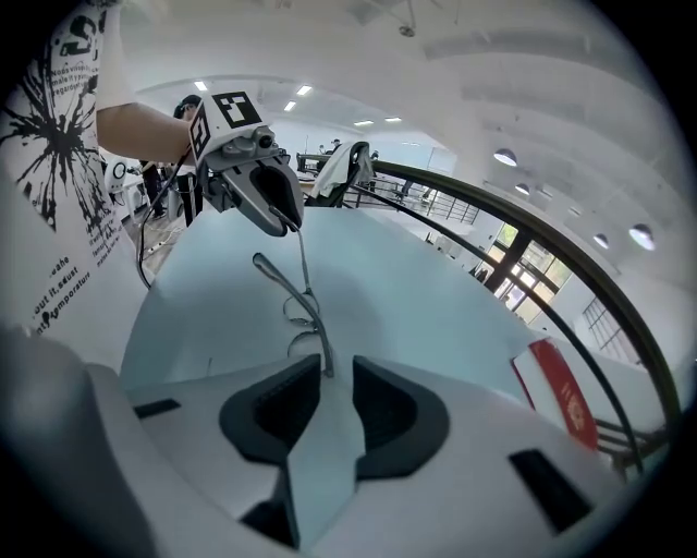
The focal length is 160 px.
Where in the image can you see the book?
(561, 397)

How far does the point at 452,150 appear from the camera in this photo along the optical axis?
11.433 feet

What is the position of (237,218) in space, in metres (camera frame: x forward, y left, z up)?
(0.475, 0.341, 0.197)

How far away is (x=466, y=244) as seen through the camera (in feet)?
2.126

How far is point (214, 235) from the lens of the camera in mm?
370

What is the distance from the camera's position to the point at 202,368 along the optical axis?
0.145 metres

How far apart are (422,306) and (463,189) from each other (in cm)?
63.3

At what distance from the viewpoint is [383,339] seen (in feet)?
0.766

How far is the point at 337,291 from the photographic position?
0.298 metres

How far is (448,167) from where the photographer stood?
3912 mm

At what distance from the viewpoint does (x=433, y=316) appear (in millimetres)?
289

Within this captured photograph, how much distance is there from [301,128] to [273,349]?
20.844ft

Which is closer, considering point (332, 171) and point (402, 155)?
point (332, 171)

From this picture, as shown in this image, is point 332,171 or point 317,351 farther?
point 332,171

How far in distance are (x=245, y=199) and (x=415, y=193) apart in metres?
5.650

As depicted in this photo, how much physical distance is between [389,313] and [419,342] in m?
0.071

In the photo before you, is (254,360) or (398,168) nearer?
(254,360)

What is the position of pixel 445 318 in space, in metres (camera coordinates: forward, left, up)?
(0.289, -0.209, -0.081)
